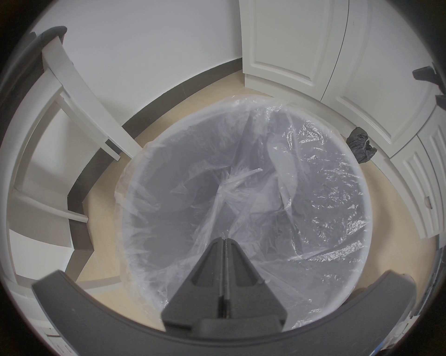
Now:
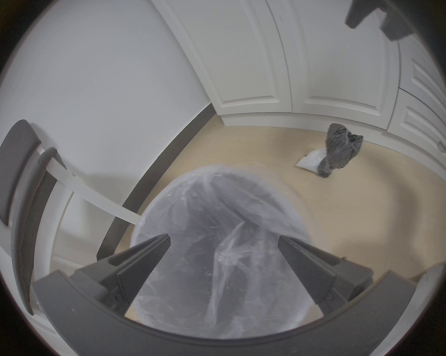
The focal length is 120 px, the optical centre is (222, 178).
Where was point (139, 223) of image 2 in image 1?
[157, 144]
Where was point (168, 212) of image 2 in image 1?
[204, 139]
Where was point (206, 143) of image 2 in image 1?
[220, 96]
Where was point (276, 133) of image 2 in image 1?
hidden
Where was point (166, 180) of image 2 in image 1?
[165, 122]
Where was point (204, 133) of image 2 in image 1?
[219, 86]
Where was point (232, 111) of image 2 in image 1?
[261, 74]
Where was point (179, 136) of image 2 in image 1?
[192, 79]
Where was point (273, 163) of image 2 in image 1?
hidden
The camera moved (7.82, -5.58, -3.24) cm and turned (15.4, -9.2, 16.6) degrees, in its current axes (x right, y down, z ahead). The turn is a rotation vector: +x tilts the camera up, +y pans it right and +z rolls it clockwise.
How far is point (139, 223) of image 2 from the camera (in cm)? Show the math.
In image 1: (157, 144)
Lens distortion: too large to triangulate
Estimated depth ≈ 15.8 cm
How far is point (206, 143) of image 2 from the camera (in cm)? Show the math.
In image 1: (220, 96)
Lens distortion: too large to triangulate
Estimated depth ≈ 68.1 cm
